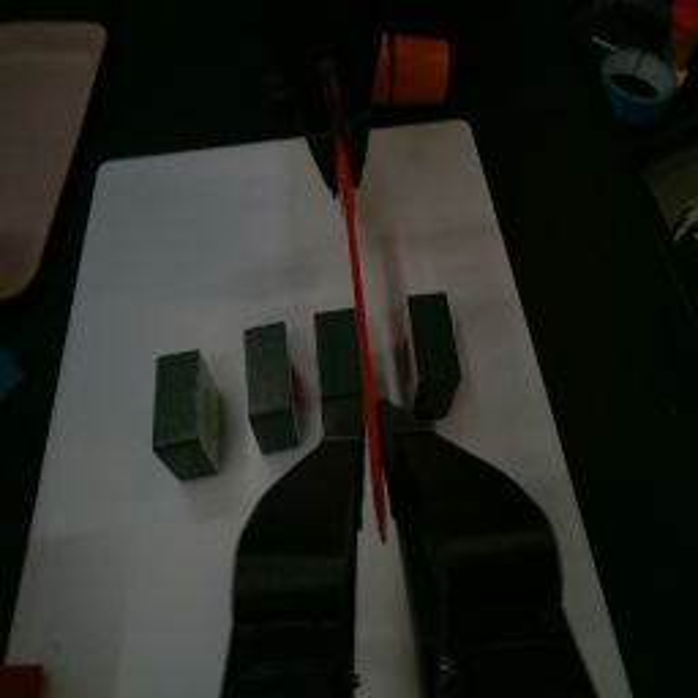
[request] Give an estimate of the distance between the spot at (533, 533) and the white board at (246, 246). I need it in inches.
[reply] 7.9 inches
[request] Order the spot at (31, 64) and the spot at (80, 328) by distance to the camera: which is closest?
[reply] the spot at (80, 328)
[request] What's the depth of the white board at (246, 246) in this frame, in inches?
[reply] 9.4 inches
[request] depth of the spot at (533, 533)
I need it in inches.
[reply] 2.9 inches
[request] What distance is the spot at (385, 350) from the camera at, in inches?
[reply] 8.4 inches
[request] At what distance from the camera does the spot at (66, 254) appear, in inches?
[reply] 9.5 inches
